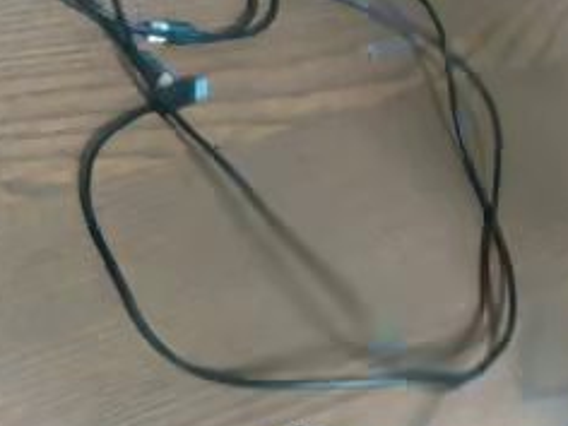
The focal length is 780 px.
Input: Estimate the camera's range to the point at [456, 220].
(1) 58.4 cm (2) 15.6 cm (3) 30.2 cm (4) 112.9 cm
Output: (1) 58.4 cm
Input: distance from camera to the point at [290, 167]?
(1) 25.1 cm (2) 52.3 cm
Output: (2) 52.3 cm
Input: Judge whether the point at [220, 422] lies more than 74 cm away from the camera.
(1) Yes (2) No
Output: (2) No
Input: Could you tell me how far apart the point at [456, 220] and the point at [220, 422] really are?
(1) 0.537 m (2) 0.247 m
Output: (2) 0.247 m
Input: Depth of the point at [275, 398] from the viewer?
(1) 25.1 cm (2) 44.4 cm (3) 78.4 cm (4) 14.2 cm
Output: (2) 44.4 cm
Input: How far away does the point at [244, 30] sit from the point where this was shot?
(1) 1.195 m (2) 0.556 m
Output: (2) 0.556 m
